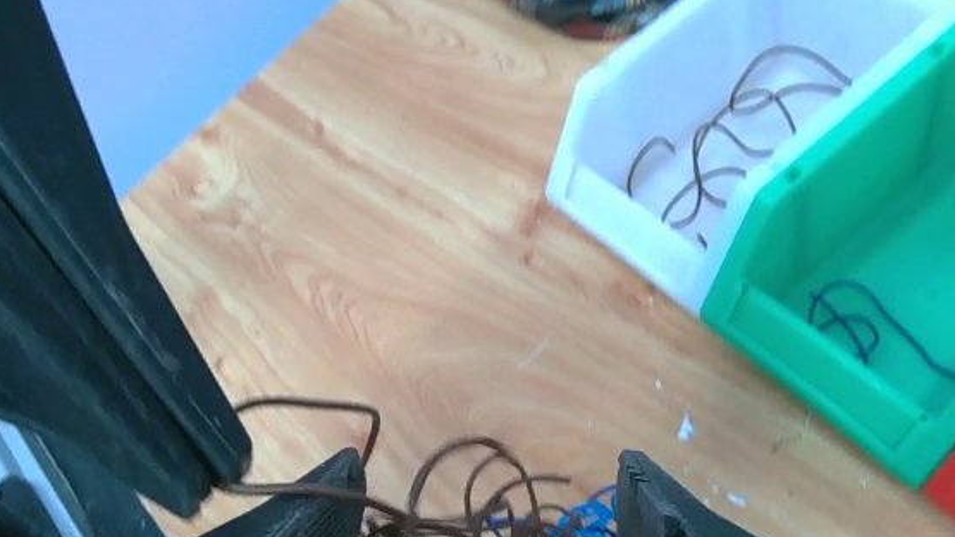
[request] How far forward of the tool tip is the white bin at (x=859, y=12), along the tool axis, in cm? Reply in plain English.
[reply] Approximately 29.5 centimeters.
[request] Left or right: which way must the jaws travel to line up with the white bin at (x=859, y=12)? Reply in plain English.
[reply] Easy: right.
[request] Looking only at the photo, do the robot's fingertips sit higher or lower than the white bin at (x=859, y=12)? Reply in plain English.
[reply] The robot's fingertips are lower in the photo.
